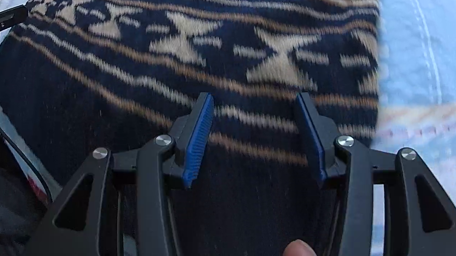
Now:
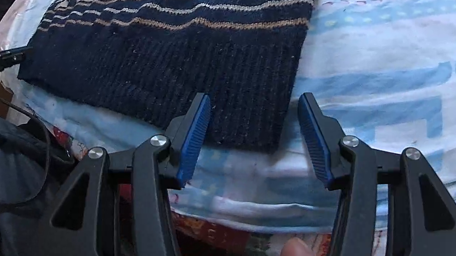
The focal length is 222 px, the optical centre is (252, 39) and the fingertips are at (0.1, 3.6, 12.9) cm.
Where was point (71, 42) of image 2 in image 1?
[43, 87]
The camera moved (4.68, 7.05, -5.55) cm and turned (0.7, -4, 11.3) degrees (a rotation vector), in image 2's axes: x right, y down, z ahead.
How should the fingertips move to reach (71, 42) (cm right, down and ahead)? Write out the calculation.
Match in image 1: (43, 87)
Lens distortion: too large to triangulate
Estimated depth ~ 18.9 cm
Right of the camera ~ -20.6 cm
Down from the camera ~ 0.3 cm
Offset = (right, down, depth) - fingertips = (-20.6, 0.3, 18.9) - (0.1, 3.6, 12.9) = (-20.7, -3.3, 6.0) cm
If I closed now, would that point be between the fingertips? no
